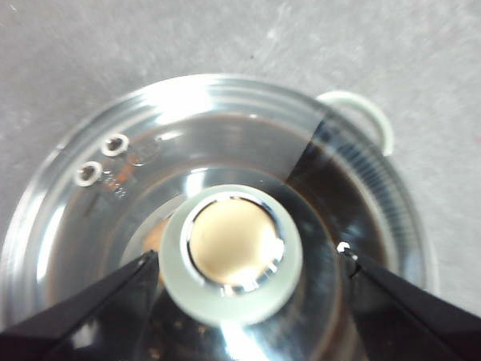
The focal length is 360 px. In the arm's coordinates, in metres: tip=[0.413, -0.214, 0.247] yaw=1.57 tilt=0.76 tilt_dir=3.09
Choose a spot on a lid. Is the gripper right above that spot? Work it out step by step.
Lid: at (210, 164)
Spot straight below the gripper: (246, 272)
Offset right in the image ≈ -0.025 m
Offset up in the image ≈ 0.099 m
Image right, in the arm's axes = (cos(yaw), sin(yaw)) = (cos(1.57), sin(1.57)) = (0.001, 1.000)
Image up, in the arm's axes = (-sin(yaw), cos(yaw)) = (-1.000, 0.001)
Move = offset right × image right + offset up × image up = -0.025 × (0.001, 1.000) + 0.099 × (-1.000, 0.001) = (-0.099, -0.025) m
Target = tip + move = (0.413, -0.214) + (-0.099, -0.025) = (0.314, -0.239) m
Length of the move = √((-0.099)² + (-0.025)²) = 0.102 m
Lined up (within 0.02 m)? 0.102 ≥ 0.02, so no
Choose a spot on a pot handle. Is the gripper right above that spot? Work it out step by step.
Pot handle: at (344, 98)
Spot straight below the gripper: (246, 272)
Offset right in the image ≈ 0.076 m
Offset up in the image ≈ 0.139 m
Image right, in the arm's axes = (cos(yaw), sin(yaw)) = (cos(1.57), sin(1.57)) = (0.001, 1.000)
Image up, in the arm's axes = (-sin(yaw), cos(yaw)) = (-1.000, 0.001)
Move = offset right × image right + offset up × image up = 0.076 × (0.001, 1.000) + 0.139 × (-1.000, 0.001) = (-0.139, 0.076) m
Target = tip + move = (0.413, -0.214) + (-0.139, 0.076) = (0.274, -0.138) m
Length of the move = √((-0.139)² + 0.076²) = 0.158 m
Lined up (within 0.02 m)? 0.158 ≥ 0.02, so no
